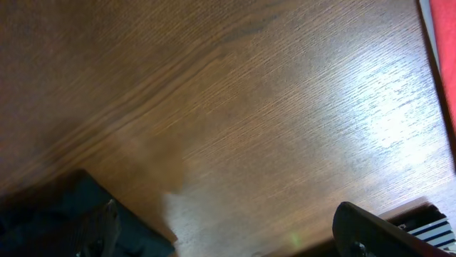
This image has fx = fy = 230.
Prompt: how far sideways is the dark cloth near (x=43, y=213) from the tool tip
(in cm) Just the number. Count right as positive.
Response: -25.4

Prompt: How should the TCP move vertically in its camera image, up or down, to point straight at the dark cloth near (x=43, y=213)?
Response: down

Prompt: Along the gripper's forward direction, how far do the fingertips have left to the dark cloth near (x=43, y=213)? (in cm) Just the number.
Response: 16.5

